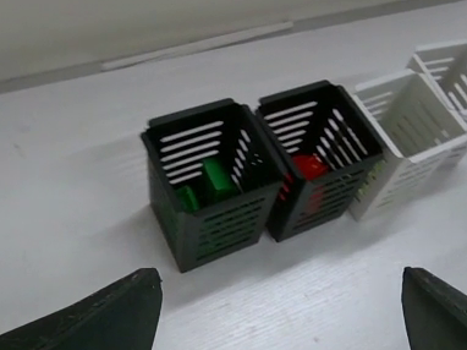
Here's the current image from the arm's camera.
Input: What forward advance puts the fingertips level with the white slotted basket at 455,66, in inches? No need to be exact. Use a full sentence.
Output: Along the tool axis, the white slotted basket at 455,66 sits beyond the tool tip by 14 in.
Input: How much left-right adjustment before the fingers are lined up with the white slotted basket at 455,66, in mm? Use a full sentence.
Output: Centering the tool tip on the white slotted basket at 455,66 calls for a sideways translation of 172 mm to the right.
